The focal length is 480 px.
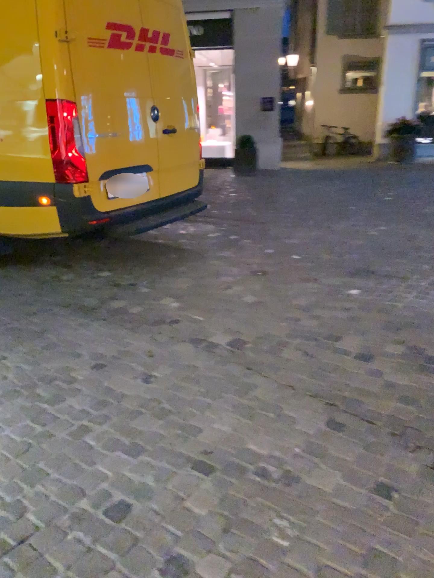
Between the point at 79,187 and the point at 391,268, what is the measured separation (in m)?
2.60

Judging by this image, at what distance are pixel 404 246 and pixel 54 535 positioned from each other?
4.12m

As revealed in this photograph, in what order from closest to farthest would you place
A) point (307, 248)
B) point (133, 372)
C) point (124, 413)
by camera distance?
point (124, 413) < point (133, 372) < point (307, 248)

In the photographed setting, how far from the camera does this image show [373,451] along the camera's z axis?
195cm

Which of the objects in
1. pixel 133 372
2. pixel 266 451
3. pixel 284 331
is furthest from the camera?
pixel 284 331

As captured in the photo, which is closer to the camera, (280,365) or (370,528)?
(370,528)

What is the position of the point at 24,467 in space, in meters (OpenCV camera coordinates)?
(-0.74, 0.72, 1.86)

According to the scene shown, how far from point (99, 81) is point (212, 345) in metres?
2.04

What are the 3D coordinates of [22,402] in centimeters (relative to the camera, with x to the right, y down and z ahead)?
(-92, 57, 230)

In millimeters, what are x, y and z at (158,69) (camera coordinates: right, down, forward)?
(-445, -1639, 3697)

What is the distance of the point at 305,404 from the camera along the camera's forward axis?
7.48ft

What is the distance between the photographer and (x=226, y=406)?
7.46 ft

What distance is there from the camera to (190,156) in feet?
13.6

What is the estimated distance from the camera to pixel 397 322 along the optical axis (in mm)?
3043

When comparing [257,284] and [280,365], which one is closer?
[280,365]

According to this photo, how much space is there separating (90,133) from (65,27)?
2.27 feet

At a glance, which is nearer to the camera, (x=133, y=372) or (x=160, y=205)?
(x=133, y=372)

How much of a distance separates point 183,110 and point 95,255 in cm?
160

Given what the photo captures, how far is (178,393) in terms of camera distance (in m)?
2.39

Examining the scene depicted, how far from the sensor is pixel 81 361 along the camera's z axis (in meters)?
2.69

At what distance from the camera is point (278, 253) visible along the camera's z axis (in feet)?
14.8

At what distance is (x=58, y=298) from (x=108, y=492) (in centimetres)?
216

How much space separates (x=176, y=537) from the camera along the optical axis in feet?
5.07
